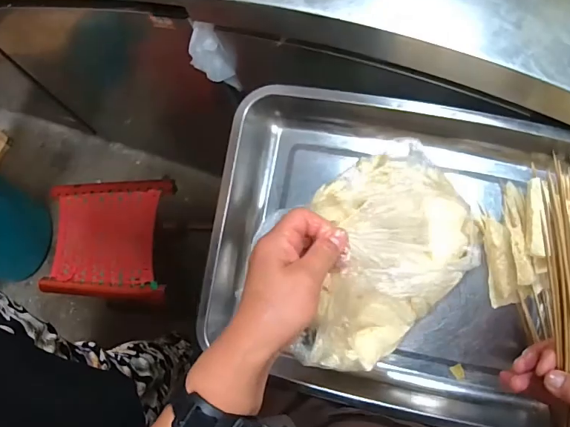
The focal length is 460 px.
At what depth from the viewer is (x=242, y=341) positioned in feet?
1.022

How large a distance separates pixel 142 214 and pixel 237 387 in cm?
62.0

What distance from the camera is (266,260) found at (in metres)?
0.328

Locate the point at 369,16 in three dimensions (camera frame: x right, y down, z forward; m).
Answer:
(0.070, -0.164, 0.349)

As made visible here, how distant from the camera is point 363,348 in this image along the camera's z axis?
388 mm

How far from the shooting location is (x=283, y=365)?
1.494ft

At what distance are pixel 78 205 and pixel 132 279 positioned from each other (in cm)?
21.9

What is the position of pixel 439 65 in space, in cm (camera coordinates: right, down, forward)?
(15.6, -15.0, 42.5)

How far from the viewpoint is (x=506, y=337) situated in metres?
0.409

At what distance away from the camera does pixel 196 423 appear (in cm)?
30.3

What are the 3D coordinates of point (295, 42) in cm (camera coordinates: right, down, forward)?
(1.1, -17.2, 43.8)

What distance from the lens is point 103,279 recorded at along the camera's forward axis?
2.840 ft

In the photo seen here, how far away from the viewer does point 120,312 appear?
112.1 centimetres

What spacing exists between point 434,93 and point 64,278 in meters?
0.797

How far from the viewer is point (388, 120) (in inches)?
18.74

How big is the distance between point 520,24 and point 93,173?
1.208 metres
